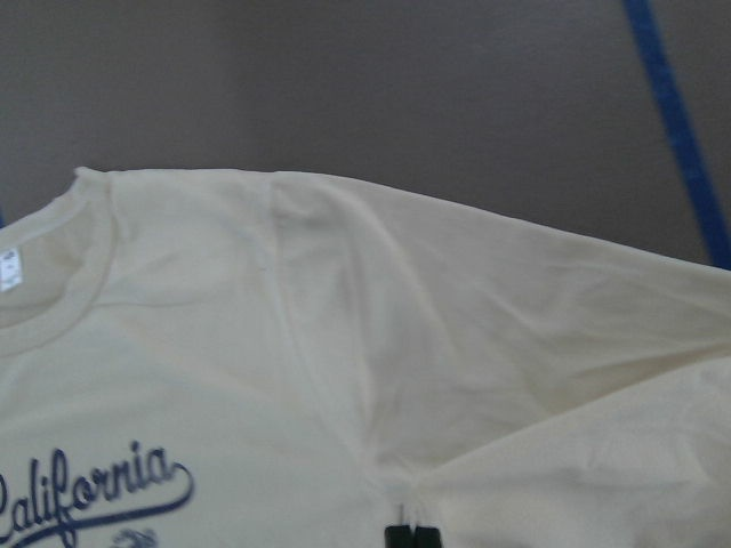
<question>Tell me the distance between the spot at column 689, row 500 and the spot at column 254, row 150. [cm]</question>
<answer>The distance is about 27.3 centimetres.</answer>
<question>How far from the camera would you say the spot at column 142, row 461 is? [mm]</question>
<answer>312 millimetres or so.</answer>
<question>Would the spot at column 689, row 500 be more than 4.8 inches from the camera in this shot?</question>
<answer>Yep</answer>
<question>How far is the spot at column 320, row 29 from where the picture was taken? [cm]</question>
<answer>28.1 centimetres, roughly.</answer>
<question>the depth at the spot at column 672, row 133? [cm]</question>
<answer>Approximately 23.1 centimetres.</answer>
